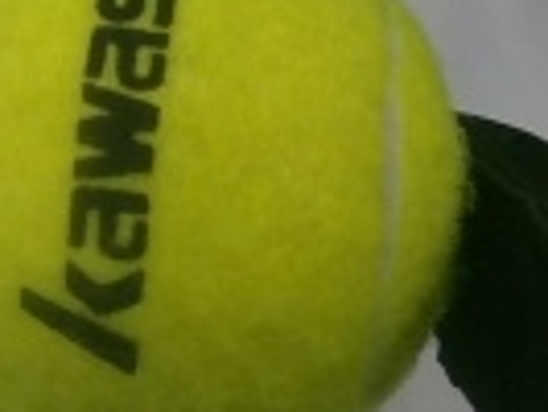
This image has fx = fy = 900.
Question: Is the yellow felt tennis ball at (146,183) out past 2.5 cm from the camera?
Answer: yep

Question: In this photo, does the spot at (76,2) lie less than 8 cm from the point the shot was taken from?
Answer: yep

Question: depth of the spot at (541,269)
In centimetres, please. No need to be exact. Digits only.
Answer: 9

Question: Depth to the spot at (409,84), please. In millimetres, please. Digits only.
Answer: 69

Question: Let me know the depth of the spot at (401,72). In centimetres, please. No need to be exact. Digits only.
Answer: 7

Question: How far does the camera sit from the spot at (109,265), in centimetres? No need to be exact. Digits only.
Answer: 6

